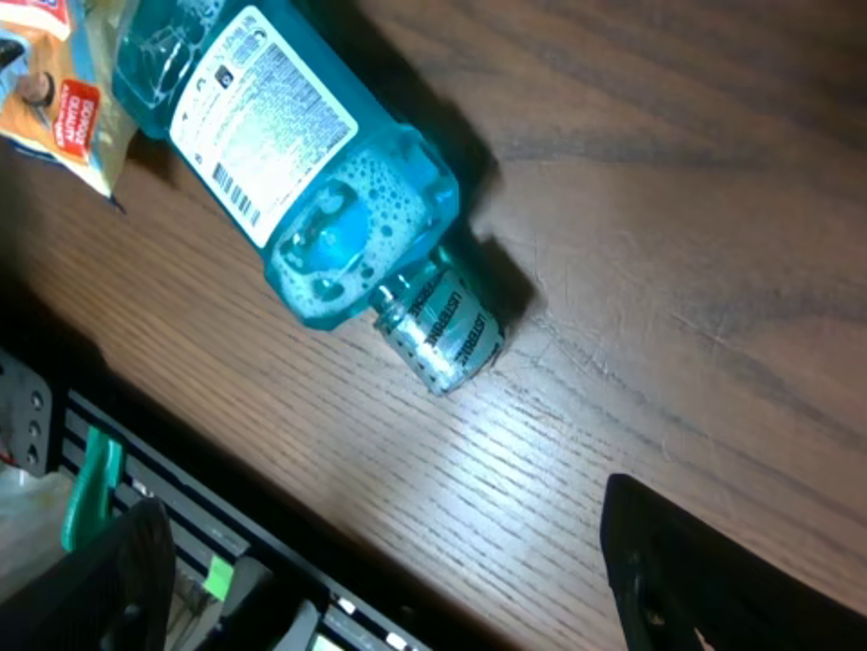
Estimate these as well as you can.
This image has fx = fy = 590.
The bottle lies at roughly 18.1 centimetres from the camera.
Measured left/right from the fingertips, the bottle sits 1.3 centimetres to the left.
Counting only the direction the gripper points, the packet is ahead of the jaw tips by 19.2 centimetres.
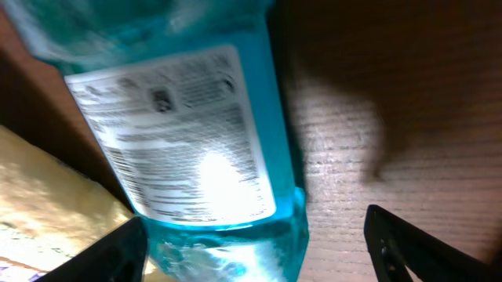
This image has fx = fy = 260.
The bottle lies at roughly 6.0 centimetres from the camera.
Measured left/right from the fingertips, the white label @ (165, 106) sits 2.1 centimetres to the left.
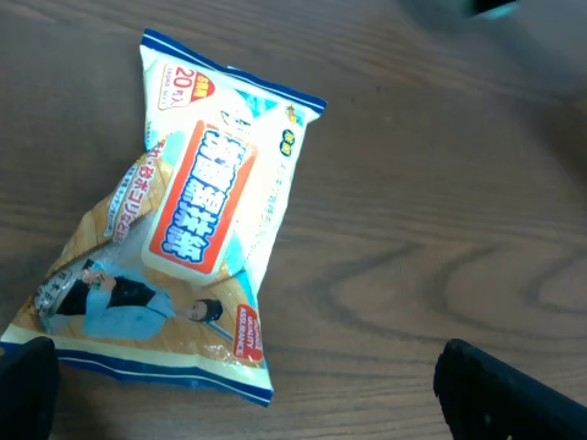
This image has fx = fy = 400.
The snack bag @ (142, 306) lies at roughly 20.4 centimetres from the camera.
Measured left/right from the fingertips, the snack bag sits 5.2 centimetres to the left.
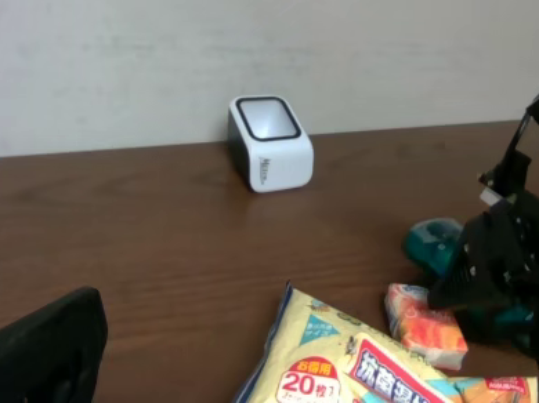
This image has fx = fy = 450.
The snack bag @ (424, 327) lies at roughly 36.6 centimetres from the camera.
Measured left/right from the fingertips, the snack bag @ (424, 327) sits 9.0 centimetres to the right.
